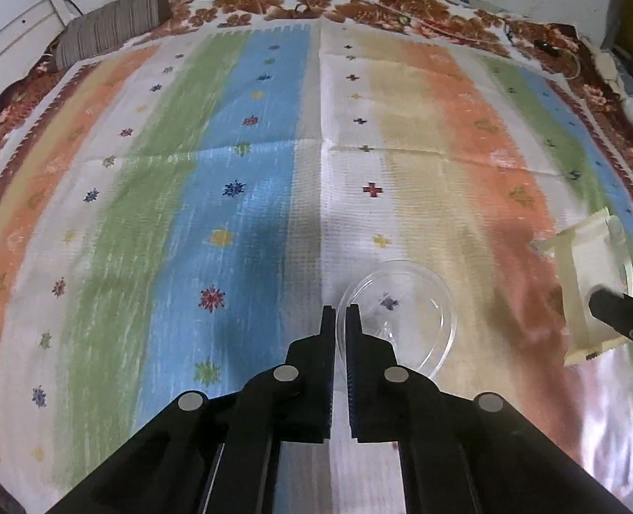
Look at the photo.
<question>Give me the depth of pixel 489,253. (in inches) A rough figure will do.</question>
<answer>10</answer>
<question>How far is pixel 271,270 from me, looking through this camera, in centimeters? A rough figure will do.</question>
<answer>25</answer>
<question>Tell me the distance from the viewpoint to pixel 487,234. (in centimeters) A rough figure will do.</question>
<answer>28</answer>
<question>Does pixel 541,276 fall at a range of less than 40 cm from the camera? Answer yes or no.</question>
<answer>Yes.</answer>
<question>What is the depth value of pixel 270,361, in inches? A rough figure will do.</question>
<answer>8</answer>
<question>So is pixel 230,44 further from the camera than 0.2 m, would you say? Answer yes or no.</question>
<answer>Yes.</answer>
